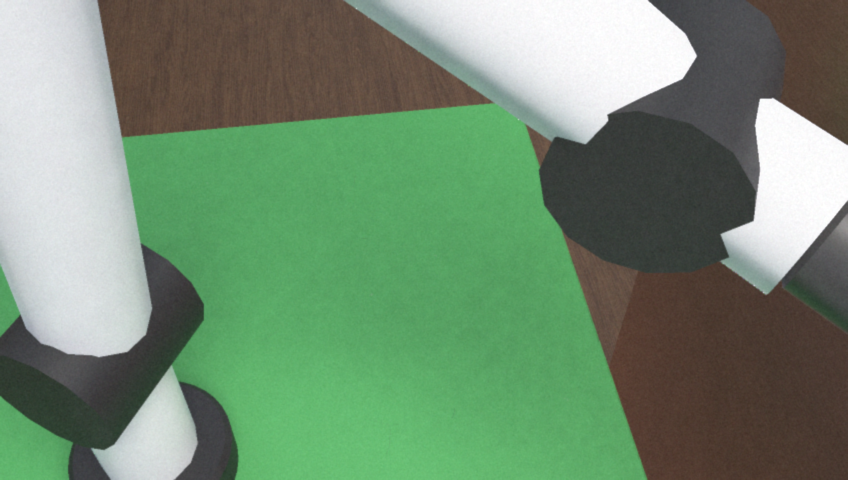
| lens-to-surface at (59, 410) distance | 44.3 centimeters |
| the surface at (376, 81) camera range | 215.3 centimeters |
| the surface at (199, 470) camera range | 54.9 centimeters |
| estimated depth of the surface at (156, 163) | 78.9 centimeters |
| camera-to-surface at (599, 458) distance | 59.5 centimeters |
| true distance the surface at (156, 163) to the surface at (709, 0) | 57.9 centimeters |
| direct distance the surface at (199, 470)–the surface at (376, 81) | 169.4 centimeters |
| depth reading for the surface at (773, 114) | 31.3 centimeters |
